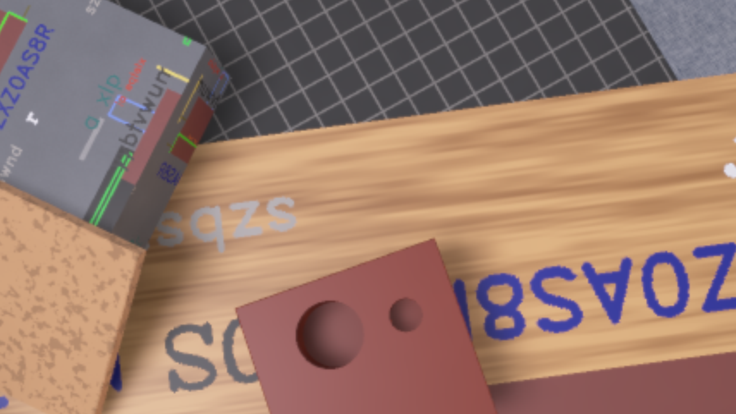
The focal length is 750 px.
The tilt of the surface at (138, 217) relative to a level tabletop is 90°.
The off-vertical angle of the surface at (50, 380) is 63°.
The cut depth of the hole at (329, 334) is 1.6 centimeters.
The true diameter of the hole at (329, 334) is 2.5 centimeters.
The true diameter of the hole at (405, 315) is 1.2 centimeters.
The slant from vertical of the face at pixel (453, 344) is 90°.
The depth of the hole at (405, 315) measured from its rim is 0.8 centimeters.
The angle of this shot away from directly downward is 10°.
